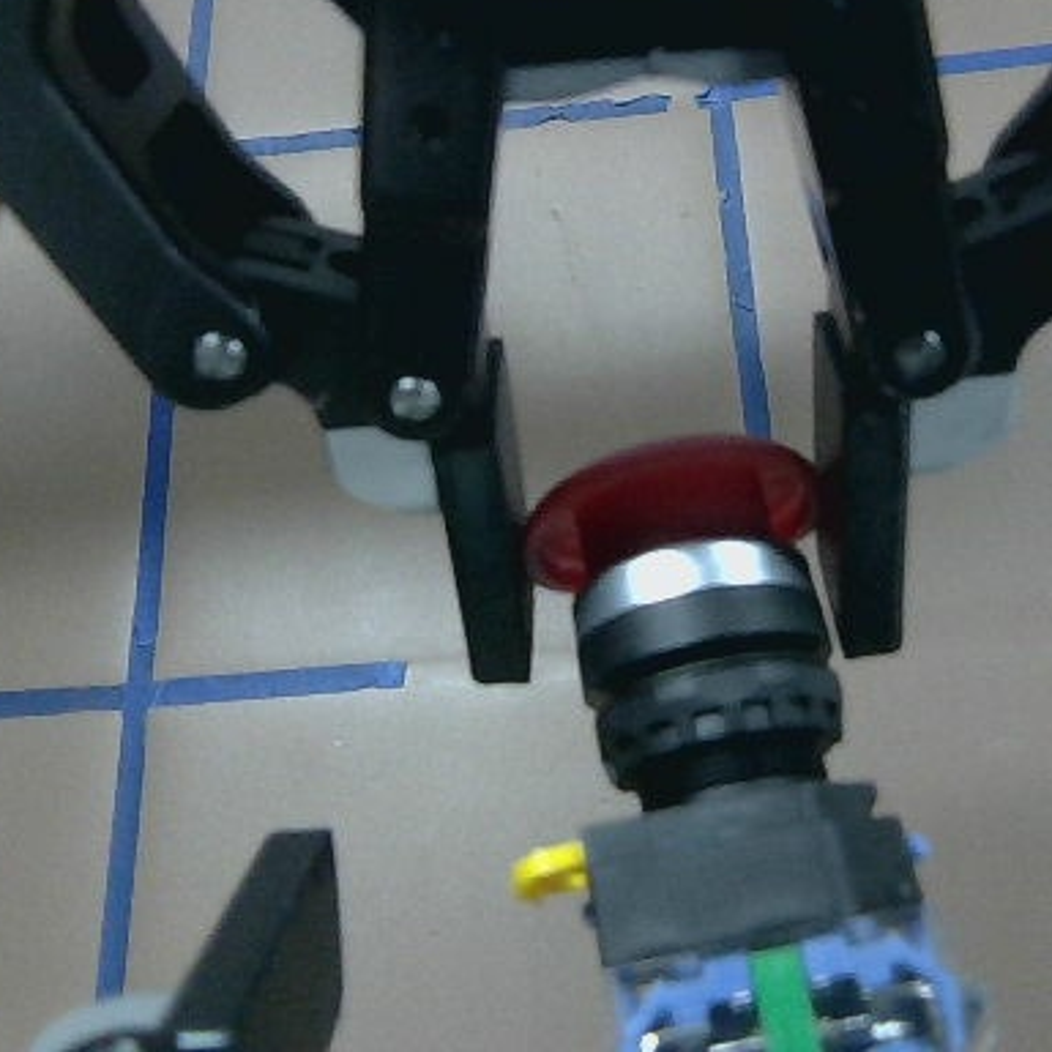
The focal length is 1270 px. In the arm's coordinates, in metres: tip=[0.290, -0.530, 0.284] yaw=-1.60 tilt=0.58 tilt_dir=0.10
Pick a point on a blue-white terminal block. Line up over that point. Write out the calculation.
Blue-white terminal block: at (766, 985)
Spot straight below the gripper: (714, 853)
Gap right in the image ≈ 0.005 m
Gap up in the image ≈ -0.017 m
Image right, in the arm's axes = (cos(yaw), sin(yaw)) = (cos(-1.60), sin(-1.60)) = (-0.029, -1.000)
Image up, in the arm's axes = (-sin(yaw), cos(yaw)) = (1.000, -0.029)
Move = gap right × image right + gap up × image up = 0.005 × (-0.029, -1.000) + (-0.017) × (1.000, -0.029) = (-0.017, -0.005) m
Goal = tip + move = (0.290, -0.530) + (-0.017, -0.005) = (0.273, -0.535) m
Length of the move = √((-0.017)² + (-0.005)²) = 0.018 m
Lined up before moving (within 0.02 m)? 0.018 < 0.02, so yes
